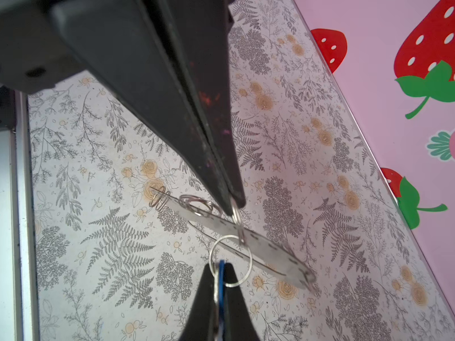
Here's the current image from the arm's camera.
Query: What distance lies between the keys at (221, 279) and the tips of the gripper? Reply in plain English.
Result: The gap between the jaw tips and the keys at (221, 279) is about 1.5 cm.
